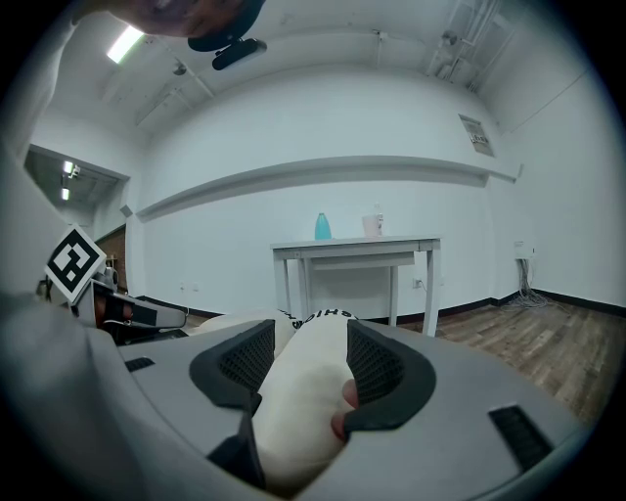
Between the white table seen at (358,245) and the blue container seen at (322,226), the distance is 18.9 centimeters.
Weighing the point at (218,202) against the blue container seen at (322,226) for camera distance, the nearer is the blue container seen at (322,226).
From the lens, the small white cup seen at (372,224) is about 63.5 centimeters away.
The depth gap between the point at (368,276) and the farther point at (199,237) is 32.7 centimeters.
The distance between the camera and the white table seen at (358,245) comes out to 61.4 centimeters.
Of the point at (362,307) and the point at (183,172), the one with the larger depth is the point at (183,172).
